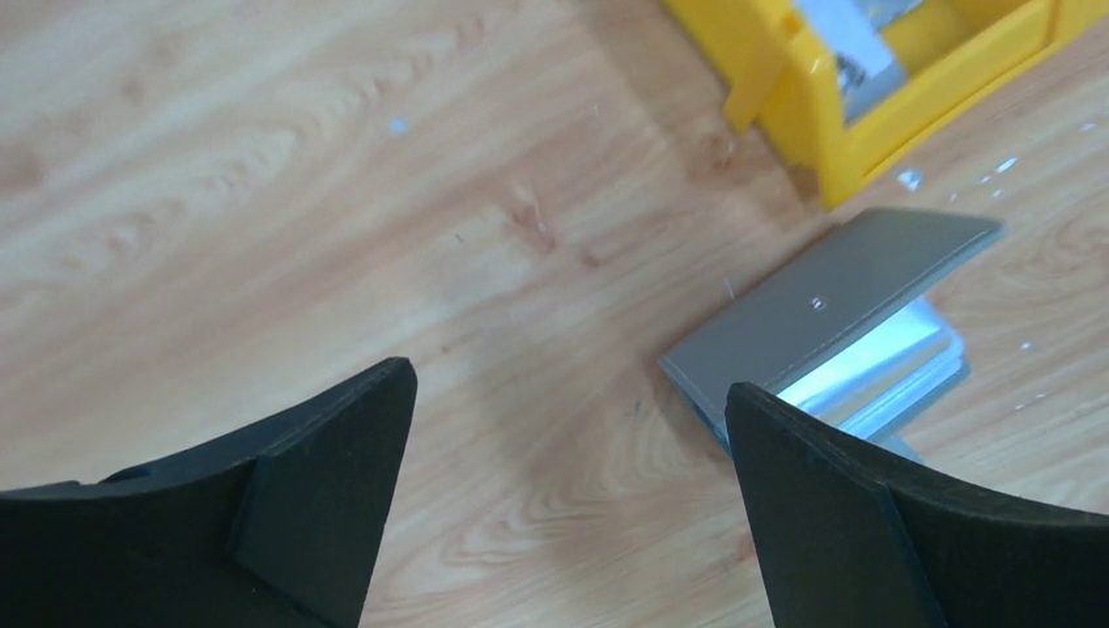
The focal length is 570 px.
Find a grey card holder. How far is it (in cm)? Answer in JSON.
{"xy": [833, 334], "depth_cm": 18.4}
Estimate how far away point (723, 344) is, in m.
0.22
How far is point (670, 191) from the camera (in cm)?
25.2
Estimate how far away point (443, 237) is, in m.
0.26
